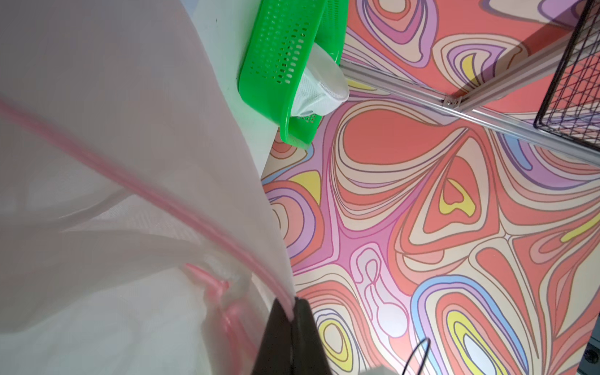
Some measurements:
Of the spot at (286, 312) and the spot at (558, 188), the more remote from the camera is the spot at (558, 188).
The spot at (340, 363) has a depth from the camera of seventy-three centimetres.
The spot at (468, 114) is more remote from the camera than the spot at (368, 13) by eighteen centimetres.
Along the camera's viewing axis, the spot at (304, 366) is six centimetres out.
